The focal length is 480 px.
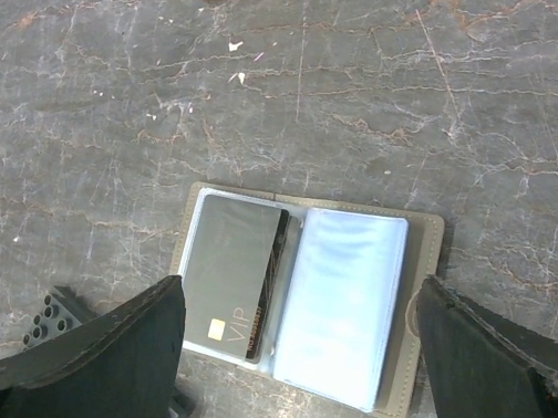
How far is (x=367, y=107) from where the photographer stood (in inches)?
10.87

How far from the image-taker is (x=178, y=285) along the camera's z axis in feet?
0.462

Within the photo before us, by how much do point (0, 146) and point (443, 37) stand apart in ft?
1.193

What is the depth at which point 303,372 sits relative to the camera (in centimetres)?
24.2

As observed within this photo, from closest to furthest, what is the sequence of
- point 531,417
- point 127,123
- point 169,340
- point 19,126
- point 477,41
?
point 531,417
point 169,340
point 477,41
point 127,123
point 19,126

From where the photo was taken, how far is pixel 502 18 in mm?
253

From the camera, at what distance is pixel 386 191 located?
26.0 centimetres

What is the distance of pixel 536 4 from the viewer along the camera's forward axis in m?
0.247

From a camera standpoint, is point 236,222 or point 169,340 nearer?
point 169,340

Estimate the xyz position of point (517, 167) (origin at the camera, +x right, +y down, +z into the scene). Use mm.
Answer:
(119, -21, 233)

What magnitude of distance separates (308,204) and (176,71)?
0.149 metres

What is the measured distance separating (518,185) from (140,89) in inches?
10.47

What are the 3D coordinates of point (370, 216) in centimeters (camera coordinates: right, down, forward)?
(4.7, 0.4, 24.1)

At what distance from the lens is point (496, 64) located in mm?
249

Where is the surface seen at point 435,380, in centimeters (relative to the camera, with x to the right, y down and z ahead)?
(4.2, 4.6, 12.4)

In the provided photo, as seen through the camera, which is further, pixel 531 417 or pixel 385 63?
pixel 385 63

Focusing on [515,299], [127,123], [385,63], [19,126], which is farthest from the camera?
[19,126]

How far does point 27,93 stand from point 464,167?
0.362 metres

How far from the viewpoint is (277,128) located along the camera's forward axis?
0.984 feet

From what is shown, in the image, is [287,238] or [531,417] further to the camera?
[287,238]

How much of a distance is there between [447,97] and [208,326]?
0.183 metres

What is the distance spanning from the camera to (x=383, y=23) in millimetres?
284

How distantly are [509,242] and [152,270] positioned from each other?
8.57 inches
